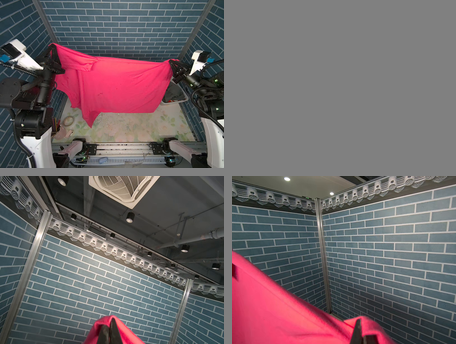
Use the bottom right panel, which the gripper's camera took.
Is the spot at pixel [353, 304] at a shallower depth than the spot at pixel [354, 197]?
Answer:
nope
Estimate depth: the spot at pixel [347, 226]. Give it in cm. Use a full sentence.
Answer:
From the lens, the spot at pixel [347, 226] is about 75.8 cm away.
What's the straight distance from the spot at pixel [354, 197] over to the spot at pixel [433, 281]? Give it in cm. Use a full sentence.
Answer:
The actual distance between the spot at pixel [354, 197] and the spot at pixel [433, 281] is close to 60.6 cm.
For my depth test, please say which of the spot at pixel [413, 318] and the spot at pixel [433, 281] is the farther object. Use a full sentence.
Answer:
Comparing the spot at pixel [413, 318] with the spot at pixel [433, 281], the object at greater depth is the spot at pixel [413, 318].
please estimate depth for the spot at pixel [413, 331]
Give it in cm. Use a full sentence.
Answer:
The range from the camera to the spot at pixel [413, 331] is 56.8 cm.
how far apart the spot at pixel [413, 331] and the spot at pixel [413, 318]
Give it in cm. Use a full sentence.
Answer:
Between the spot at pixel [413, 331] and the spot at pixel [413, 318], the distance is 8.3 cm.
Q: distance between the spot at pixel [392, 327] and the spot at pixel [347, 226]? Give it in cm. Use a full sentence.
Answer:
From the spot at pixel [392, 327] to the spot at pixel [347, 226] it is 68.5 cm.
